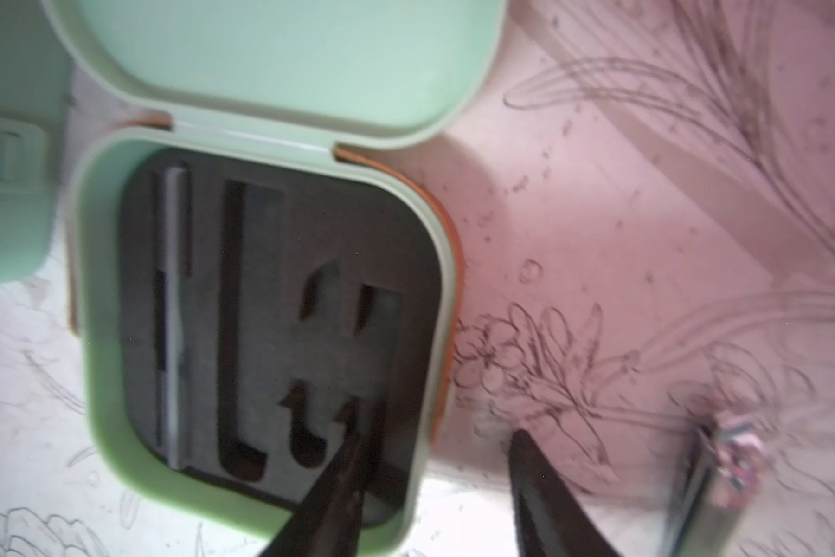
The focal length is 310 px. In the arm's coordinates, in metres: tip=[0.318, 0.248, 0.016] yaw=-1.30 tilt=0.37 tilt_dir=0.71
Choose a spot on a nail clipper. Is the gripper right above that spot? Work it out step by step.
Nail clipper: at (722, 463)
Going straight down, the gripper lands at: (443, 438)
Error right in the picture ≈ 0.076 m
Error up in the picture ≈ 0.005 m (measured parallel to the ground, though from here the point appears below the landing spot)
Picture right, in the arm's axes = (cos(yaw), sin(yaw)) = (cos(-1.30), sin(-1.30)) = (0.267, -0.964)
Picture up, in the arm's axes = (-sin(yaw), cos(yaw)) = (0.964, 0.267)
Move = error right * picture right + error up * picture up = 0.076 * (0.267, -0.964) + 0.005 * (0.964, 0.267) = (0.025, -0.072) m
New position = tip + move = (0.318, 0.248) + (0.025, -0.072) = (0.343, 0.176) m
Length of the move = sqrt(0.025^2 + (-0.072)^2) = 0.076 m
Lined up (within 0.02 m)? 0.076 >= 0.02, so no
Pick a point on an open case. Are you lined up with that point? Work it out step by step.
Open case: at (93, 337)
Going straight down, the gripper lands at: (443, 438)
Error right in the picture ≈ -0.103 m
Error up in the picture ≈ 0.031 m
Picture right, in the arm's axes = (cos(yaw), sin(yaw)) = (cos(-1.30), sin(-1.30)) = (0.267, -0.964)
Picture up, in the arm's axes = (-sin(yaw), cos(yaw)) = (0.964, 0.267)
Move = error right * picture right + error up * picture up = -0.103 * (0.267, -0.964) + 0.031 * (0.964, 0.267) = (0.002, 0.108) m
New position = tip + move = (0.318, 0.248) + (0.002, 0.108) = (0.320, 0.356) m
Length of the move = sqrt(0.002^2 + 0.108^2) = 0.108 m
Lined up (within 0.02 m)? 0.108 >= 0.02, so no
